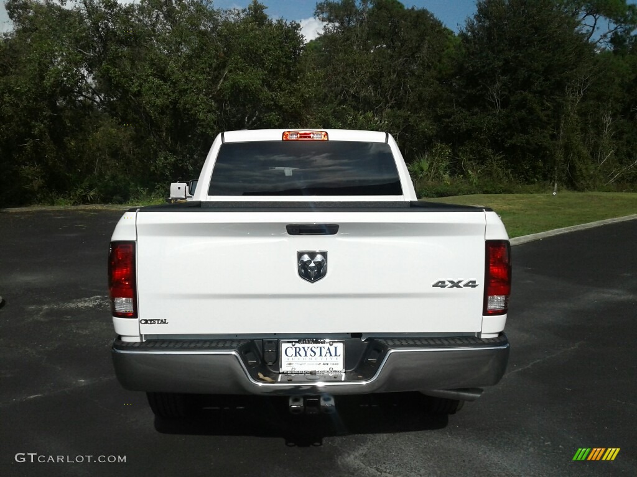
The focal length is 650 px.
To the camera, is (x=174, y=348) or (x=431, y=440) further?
(x=431, y=440)

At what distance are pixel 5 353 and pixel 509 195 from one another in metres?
24.2

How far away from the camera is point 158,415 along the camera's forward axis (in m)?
4.39

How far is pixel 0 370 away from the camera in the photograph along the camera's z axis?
557 cm

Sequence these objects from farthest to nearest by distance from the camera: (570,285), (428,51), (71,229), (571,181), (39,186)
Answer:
(428,51) > (571,181) > (39,186) > (71,229) > (570,285)

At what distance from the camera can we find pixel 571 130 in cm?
3466

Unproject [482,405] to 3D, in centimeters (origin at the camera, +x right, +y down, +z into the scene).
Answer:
(120, 123, 473)

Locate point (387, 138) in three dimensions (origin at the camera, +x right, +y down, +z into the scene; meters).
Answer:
(0.62, -0.89, 5.80)

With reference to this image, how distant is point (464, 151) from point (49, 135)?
22.0 metres

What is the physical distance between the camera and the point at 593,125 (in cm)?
3909

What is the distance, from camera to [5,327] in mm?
7160

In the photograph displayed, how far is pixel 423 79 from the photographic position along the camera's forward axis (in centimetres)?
4325

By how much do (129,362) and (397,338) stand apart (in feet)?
4.81

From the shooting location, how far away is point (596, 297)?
870 cm

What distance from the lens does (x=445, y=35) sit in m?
48.2

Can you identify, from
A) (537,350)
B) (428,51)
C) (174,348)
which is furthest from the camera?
(428,51)

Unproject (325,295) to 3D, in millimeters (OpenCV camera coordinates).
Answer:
(39, 313, 3518)

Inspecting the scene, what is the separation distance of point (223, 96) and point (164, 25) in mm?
5065

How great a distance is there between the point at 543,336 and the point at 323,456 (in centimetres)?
366

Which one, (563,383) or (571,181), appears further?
(571,181)

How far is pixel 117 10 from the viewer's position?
26.0m

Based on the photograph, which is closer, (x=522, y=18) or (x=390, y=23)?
(x=522, y=18)

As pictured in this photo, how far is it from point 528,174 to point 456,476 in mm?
33714
